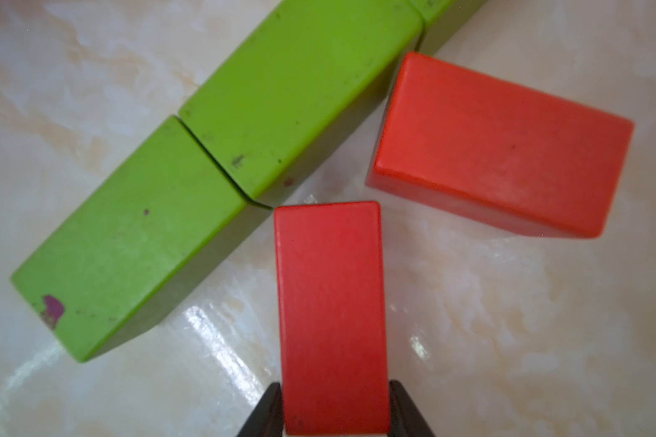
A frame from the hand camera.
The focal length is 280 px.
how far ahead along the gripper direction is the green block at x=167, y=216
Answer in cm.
About 0.5 centimetres along the axis.
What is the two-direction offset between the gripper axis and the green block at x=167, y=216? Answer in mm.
Shift 43 millimetres to the left and 61 millimetres up.
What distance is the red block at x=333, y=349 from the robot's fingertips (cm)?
Approximately 3.1 centimetres.
